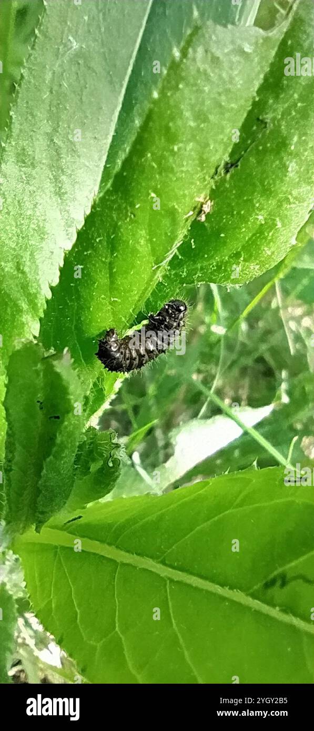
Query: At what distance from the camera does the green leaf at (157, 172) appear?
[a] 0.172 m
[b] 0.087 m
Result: [b]
